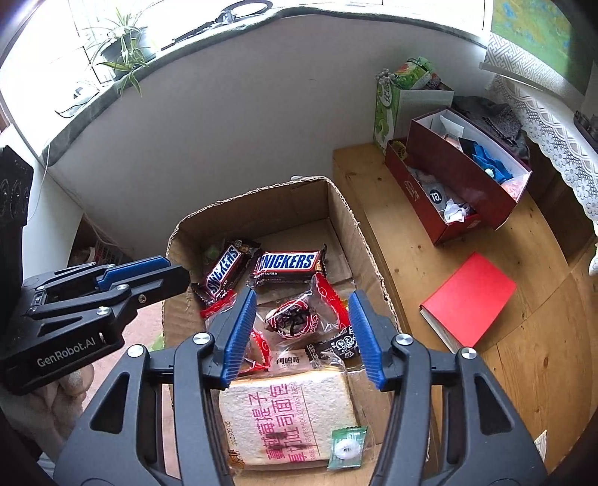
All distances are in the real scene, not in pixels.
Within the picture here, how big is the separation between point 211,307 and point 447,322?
1.381 feet

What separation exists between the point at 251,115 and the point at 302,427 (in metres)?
0.647

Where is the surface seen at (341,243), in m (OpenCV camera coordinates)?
(0.042, 0.008, 0.235)

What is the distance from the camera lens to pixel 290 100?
0.540m

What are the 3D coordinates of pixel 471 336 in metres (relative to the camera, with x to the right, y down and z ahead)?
(0.332, 0.194, 0.322)

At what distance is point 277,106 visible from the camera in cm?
54.9

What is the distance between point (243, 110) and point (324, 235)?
0.476 m

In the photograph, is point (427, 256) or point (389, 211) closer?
point (427, 256)

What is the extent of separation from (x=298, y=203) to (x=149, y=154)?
1.922 feet

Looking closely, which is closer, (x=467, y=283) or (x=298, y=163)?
(x=467, y=283)

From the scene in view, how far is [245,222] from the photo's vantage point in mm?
239

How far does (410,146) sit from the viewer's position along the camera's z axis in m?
0.506

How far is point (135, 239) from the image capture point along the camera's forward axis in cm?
82.8

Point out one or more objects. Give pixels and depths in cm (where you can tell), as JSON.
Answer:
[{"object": "small green sachet", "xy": [345, 446]}, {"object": "wooden worktop", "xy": [415, 269], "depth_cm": 47.1}, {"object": "red-and-black wrapped candy", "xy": [293, 318], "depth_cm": 18.0}, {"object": "red book", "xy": [471, 299], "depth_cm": 37.4}]

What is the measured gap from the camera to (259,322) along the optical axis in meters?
0.192

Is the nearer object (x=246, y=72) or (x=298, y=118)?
(x=246, y=72)

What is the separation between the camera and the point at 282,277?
0.688ft

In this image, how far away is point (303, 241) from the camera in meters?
0.248
